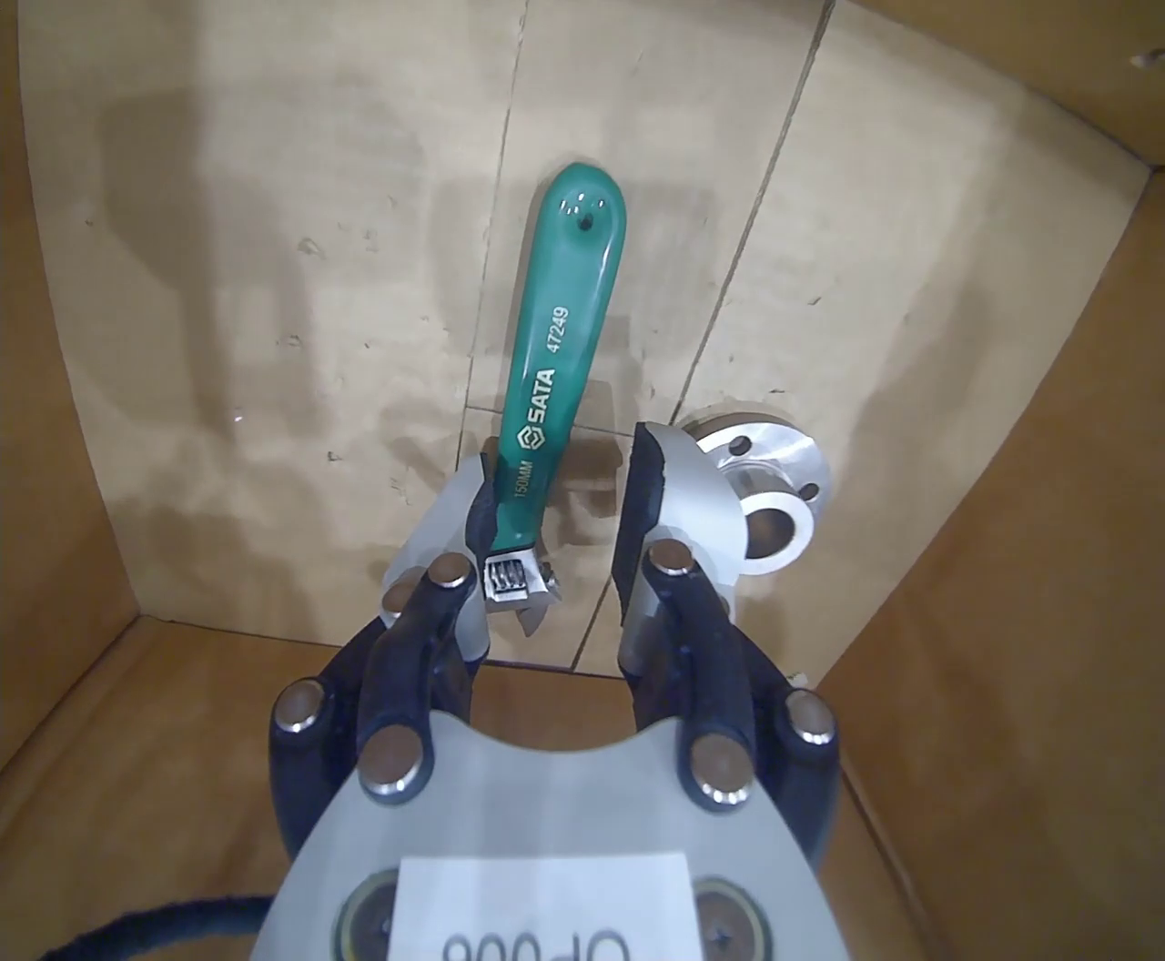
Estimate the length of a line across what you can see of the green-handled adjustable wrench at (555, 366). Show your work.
Real size: about 13.0 cm
Endpoints: (512, 608), (591, 166)
Size in pixels = sqrt((591 - 512)^2 + (608 - 166)^2) = 449 px
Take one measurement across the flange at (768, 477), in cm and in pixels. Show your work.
Real size: about 4.5 cm
Endpoints: (742, 412), (799, 555)
Size in pixels = sqrt((799 - 742)^2 + (555 - 412)^2) = 154 px
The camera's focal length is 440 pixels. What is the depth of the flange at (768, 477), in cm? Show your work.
Depth = focal length * real size / size in pixels = 440 * 4.5 / 154 = 12.9 cm
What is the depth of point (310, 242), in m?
0.103
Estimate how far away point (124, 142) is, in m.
0.089
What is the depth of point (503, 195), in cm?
10.0
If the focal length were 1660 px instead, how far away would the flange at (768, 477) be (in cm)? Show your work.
Depth = focal length * real size / size in pixels = 1660 * 4.5 / 154 = 48.5 cm
